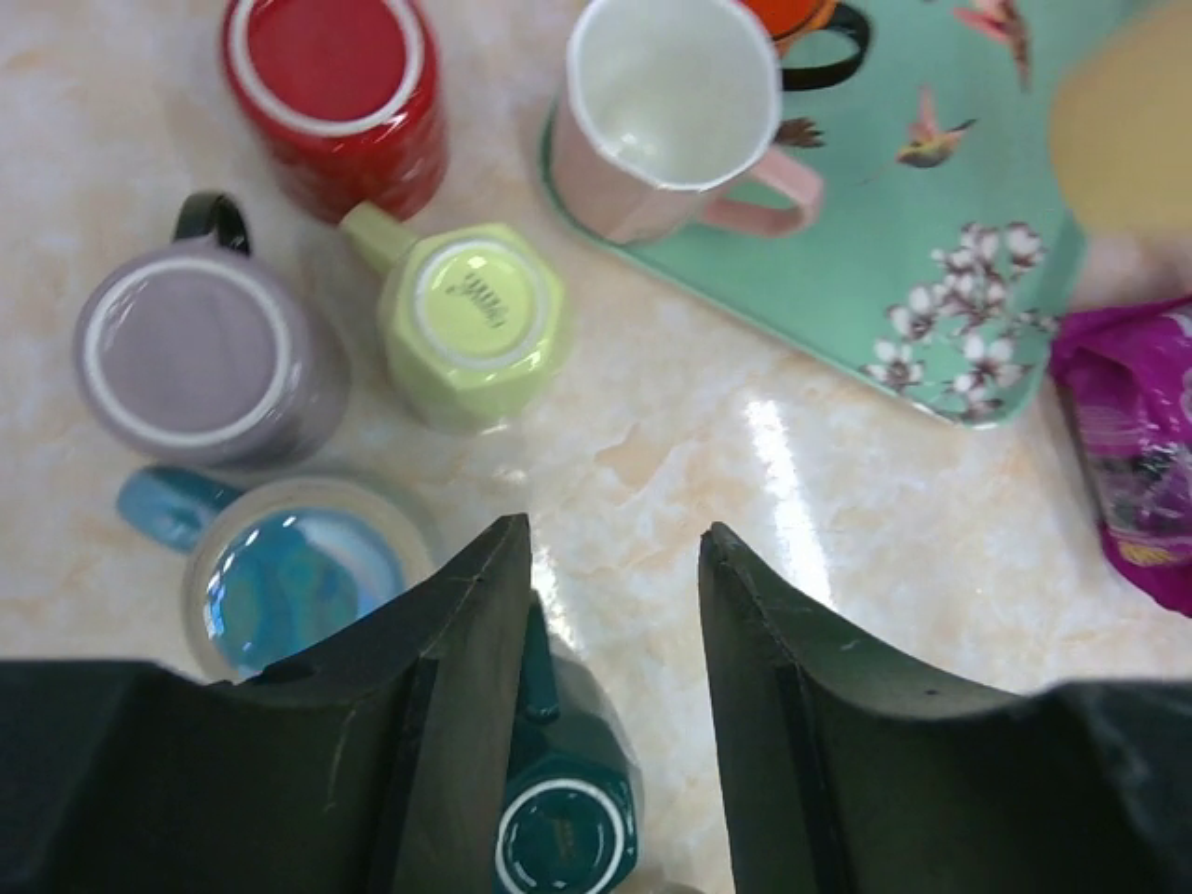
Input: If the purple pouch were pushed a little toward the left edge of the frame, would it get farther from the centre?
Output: No
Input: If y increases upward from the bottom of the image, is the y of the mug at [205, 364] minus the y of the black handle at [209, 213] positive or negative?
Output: Negative
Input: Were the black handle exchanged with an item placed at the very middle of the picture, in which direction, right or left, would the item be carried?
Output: Left
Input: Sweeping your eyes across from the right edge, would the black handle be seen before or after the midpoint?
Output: After
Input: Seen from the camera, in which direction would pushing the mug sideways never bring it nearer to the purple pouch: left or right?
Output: Left
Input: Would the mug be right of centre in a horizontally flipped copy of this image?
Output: Yes
